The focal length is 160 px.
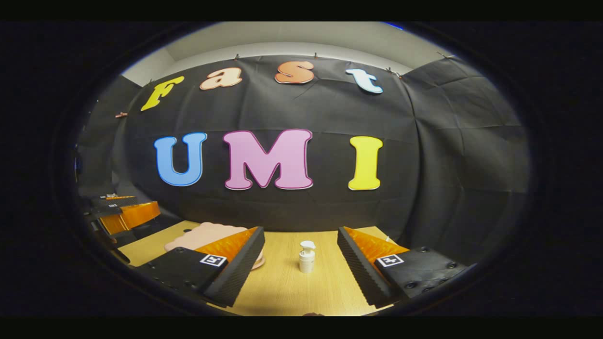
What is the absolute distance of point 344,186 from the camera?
63.4 cm

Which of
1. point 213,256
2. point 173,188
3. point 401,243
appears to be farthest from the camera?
point 401,243

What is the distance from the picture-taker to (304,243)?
358 millimetres

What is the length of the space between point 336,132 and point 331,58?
0.622m

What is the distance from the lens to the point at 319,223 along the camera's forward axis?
657 mm

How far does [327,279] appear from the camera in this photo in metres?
0.354

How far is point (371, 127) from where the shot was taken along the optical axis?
0.660m

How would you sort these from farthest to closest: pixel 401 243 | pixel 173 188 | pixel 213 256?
pixel 401 243
pixel 173 188
pixel 213 256

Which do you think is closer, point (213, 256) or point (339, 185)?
point (213, 256)

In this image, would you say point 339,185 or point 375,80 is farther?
point 375,80

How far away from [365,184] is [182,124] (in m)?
0.952

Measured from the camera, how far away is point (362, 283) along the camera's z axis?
6.6cm

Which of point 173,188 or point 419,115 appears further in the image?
point 419,115

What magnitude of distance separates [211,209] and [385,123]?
98.4cm

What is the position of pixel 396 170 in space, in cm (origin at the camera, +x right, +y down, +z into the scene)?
(47.5, 0.4, 65.7)

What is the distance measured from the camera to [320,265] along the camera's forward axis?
429 millimetres

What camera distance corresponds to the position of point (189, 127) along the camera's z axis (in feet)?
1.928

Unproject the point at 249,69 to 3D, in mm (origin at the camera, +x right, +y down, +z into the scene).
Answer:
(-296, -659, 664)

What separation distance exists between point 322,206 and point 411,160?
559 millimetres

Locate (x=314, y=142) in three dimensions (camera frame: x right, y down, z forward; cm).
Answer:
(5.6, -12.7, 62.9)

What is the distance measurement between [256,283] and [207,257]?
0.423 metres

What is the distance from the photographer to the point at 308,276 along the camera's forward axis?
0.373 metres

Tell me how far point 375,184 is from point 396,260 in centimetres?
64.6
